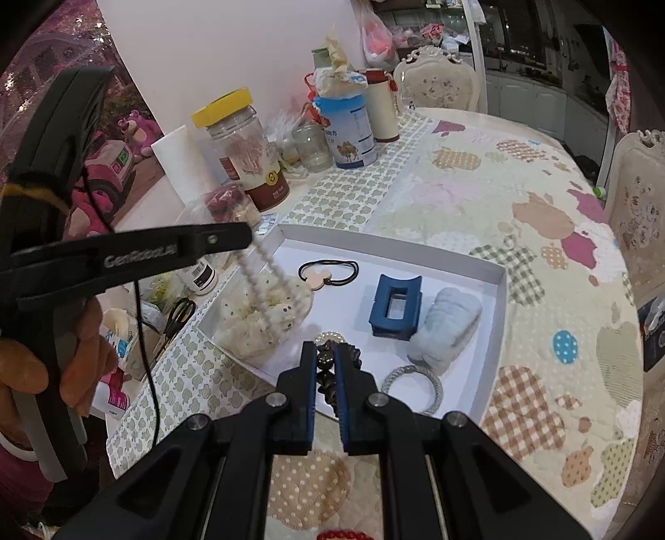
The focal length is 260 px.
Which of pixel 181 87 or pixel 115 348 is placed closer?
pixel 115 348

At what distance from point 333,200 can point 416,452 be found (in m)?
0.444

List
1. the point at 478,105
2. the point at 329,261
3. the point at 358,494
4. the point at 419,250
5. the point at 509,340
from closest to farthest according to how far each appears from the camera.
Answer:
the point at 358,494
the point at 509,340
the point at 419,250
the point at 329,261
the point at 478,105

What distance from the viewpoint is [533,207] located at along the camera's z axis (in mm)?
301

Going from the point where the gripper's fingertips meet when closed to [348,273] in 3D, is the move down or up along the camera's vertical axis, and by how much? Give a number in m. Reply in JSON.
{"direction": "up", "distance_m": 0.051}

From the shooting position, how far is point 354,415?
0.226 ft

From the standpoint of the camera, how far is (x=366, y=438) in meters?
0.060

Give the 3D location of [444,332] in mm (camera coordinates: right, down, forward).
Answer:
(109, 43, 204)

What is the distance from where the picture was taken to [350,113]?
410mm

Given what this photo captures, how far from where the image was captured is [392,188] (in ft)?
1.390

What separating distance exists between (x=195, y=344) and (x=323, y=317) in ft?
0.638

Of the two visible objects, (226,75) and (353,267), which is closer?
(353,267)

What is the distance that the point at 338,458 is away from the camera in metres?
0.199

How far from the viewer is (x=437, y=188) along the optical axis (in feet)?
1.283

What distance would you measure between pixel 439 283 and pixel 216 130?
0.449m

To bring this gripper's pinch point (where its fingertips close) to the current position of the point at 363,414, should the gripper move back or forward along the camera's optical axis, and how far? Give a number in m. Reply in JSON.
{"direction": "back", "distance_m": 0.060}

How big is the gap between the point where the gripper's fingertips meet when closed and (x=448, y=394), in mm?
157

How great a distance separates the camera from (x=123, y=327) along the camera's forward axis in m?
0.317

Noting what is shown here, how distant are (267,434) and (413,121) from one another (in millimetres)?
803

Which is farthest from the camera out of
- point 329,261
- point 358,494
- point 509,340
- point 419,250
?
point 329,261

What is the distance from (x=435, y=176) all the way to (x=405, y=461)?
485 millimetres

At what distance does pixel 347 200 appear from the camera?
43.8 centimetres

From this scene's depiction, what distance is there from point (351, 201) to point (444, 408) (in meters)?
0.357

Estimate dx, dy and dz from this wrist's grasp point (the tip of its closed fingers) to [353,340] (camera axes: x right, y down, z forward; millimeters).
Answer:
(34, 25, 140)

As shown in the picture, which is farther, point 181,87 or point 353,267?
point 181,87

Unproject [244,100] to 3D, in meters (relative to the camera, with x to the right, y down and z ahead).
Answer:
(-0.134, -0.321, 0.346)

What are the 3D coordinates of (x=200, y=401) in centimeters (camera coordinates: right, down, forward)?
(-15.3, 14.9, 27.5)
